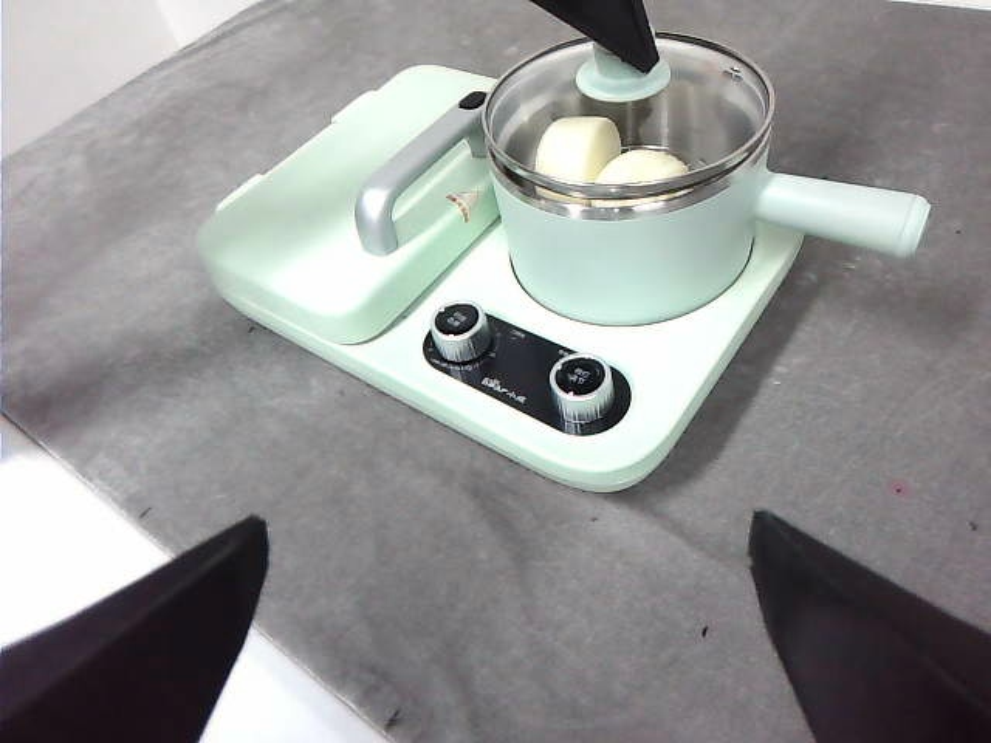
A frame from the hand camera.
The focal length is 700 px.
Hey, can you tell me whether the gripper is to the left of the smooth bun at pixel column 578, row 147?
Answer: Yep
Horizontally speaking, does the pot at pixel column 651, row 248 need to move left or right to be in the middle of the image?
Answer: left
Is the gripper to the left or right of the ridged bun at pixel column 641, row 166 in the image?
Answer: left
